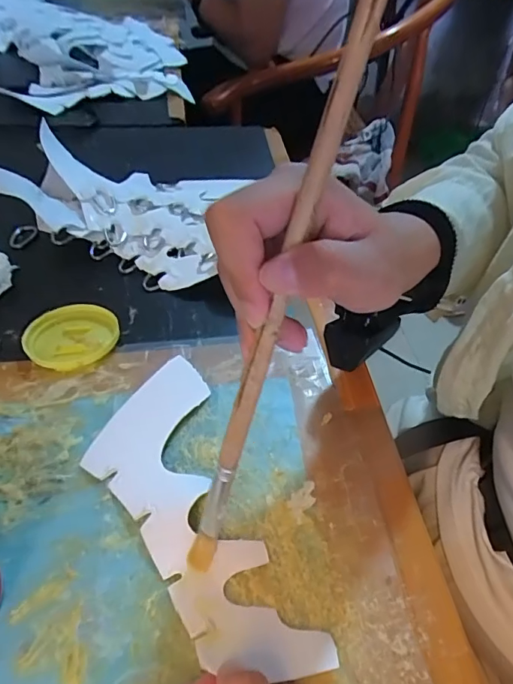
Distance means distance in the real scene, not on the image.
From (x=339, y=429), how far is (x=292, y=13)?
1041mm

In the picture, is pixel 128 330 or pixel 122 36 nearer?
pixel 128 330

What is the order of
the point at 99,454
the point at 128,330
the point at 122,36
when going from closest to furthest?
the point at 99,454
the point at 128,330
the point at 122,36

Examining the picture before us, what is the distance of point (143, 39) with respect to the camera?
890 mm

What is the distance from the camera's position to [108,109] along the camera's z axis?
0.694 metres

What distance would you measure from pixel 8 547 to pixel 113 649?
86 millimetres

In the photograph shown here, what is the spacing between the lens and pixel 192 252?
437 millimetres

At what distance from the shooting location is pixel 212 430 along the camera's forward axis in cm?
31.4

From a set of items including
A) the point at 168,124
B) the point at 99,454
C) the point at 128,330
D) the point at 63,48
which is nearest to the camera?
the point at 99,454

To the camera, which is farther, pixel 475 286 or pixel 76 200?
pixel 76 200

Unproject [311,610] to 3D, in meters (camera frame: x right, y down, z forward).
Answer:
(0.029, 0.141, 0.227)

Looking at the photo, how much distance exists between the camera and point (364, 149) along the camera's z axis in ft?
4.065

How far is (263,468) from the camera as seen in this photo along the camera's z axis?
29.1 centimetres

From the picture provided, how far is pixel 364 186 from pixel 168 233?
87.6 cm

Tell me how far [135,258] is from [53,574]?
27.6 cm

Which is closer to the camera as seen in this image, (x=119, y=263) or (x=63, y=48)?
(x=119, y=263)

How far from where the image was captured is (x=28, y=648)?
221 mm

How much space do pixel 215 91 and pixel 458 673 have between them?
1.089 meters

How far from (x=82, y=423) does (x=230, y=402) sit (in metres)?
0.098

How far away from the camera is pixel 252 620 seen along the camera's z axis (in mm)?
221

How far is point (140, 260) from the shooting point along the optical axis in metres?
0.436

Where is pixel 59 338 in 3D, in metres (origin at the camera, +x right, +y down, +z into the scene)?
(-0.148, 0.000, 0.372)

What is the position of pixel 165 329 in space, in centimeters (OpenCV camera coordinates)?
(-7.1, -0.8, 38.5)
